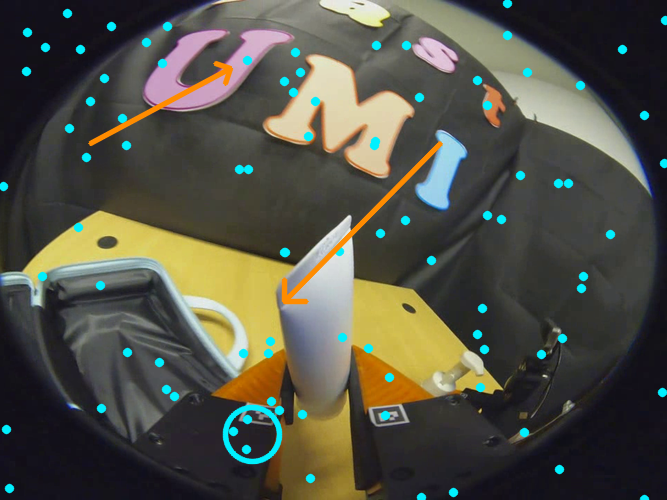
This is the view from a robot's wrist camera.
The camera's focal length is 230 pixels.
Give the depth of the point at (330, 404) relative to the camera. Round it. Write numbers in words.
Ten centimetres.
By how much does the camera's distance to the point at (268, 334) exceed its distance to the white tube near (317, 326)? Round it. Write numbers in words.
Twenty-five centimetres.
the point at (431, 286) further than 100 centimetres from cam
No.
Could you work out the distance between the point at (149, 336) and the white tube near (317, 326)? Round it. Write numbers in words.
Twenty-eight centimetres.
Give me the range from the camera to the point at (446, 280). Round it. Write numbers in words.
Eighty-three centimetres.
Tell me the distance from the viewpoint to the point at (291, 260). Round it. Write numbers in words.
Sixty centimetres.
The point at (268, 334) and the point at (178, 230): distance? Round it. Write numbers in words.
Thirty-nine centimetres.
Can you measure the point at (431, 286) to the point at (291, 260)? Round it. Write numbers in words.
Fifty-nine centimetres.
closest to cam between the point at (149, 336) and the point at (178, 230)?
The point at (149, 336).
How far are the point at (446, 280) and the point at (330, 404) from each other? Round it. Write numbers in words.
Eighty-seven centimetres.
